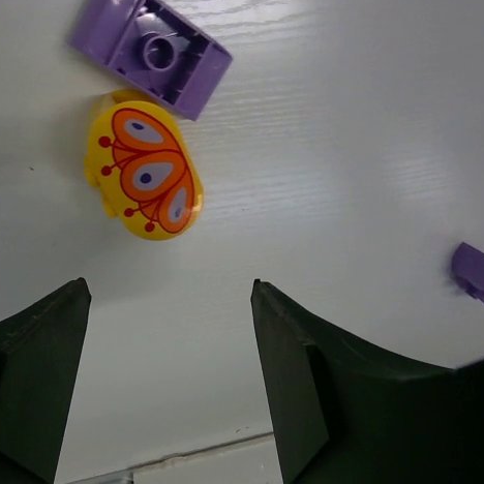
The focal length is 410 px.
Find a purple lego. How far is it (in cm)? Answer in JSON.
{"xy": [126, 31], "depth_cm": 15.0}
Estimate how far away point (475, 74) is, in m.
0.221
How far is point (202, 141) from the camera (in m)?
0.199
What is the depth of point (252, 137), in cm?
20.4
